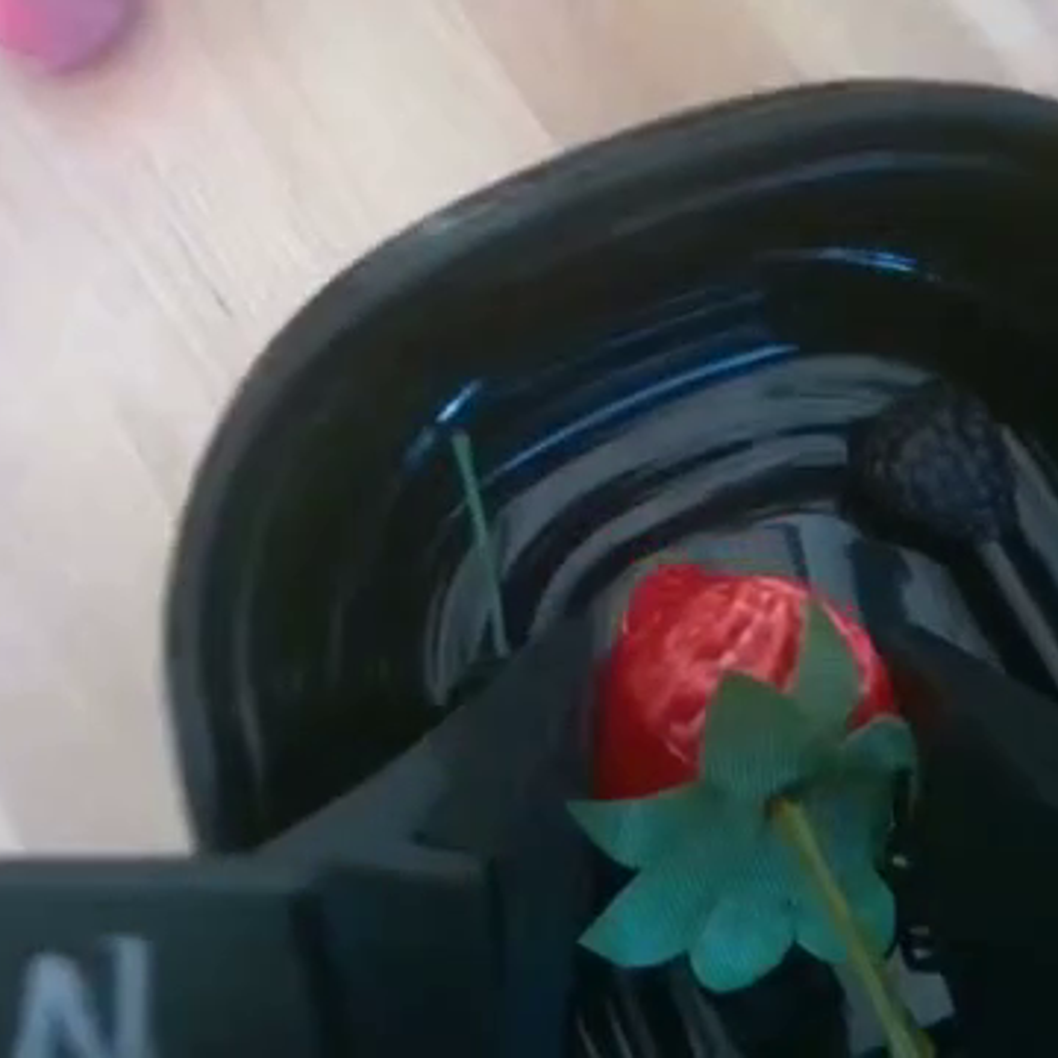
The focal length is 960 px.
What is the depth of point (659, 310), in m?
0.147
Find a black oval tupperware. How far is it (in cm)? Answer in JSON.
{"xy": [307, 442], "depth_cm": 12.6}
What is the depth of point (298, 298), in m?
0.178
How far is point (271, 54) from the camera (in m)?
0.189
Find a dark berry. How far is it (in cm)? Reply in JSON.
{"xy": [938, 465], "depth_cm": 15.3}
